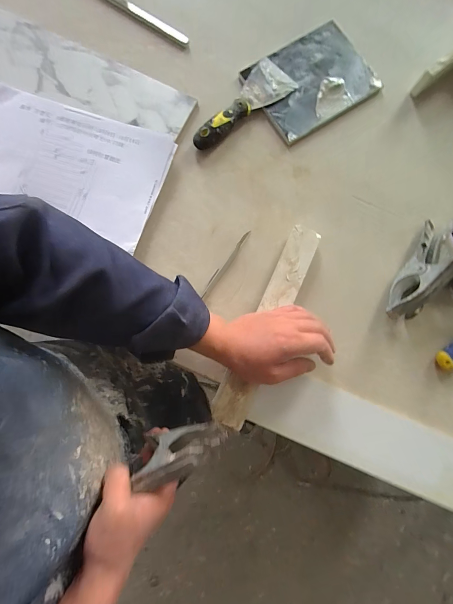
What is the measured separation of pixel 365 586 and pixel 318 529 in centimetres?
29.9

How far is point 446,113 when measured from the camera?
46.8 centimetres

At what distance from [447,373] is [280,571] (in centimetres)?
131.2

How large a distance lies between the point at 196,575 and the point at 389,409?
1362mm

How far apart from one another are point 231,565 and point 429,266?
147.3cm

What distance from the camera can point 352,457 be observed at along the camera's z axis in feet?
1.29

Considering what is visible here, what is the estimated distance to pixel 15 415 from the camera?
0.21 meters

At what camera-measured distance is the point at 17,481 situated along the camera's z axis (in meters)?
0.22

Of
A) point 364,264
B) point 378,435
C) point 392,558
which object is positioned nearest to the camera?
point 378,435

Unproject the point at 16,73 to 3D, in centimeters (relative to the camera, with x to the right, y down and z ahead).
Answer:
(-35.3, -38.6, 48.0)

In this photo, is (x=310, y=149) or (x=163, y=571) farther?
(x=163, y=571)

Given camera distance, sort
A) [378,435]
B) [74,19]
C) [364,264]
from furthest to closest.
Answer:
[74,19], [364,264], [378,435]

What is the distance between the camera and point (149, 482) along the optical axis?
0.977 feet

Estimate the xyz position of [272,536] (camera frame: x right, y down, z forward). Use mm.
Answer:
(198, 1010, 1221)

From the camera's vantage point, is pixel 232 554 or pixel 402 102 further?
pixel 232 554

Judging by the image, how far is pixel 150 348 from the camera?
0.33 metres

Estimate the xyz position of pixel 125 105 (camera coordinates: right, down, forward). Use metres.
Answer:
(-0.166, -0.324, 0.471)

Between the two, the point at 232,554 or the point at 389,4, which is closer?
the point at 389,4

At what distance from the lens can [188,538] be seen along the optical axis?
123.1cm

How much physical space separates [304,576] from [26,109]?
1.78 metres

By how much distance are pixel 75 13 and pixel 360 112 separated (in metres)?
0.54

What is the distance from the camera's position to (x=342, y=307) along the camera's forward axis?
442 millimetres

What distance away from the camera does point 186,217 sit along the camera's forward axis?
450 mm
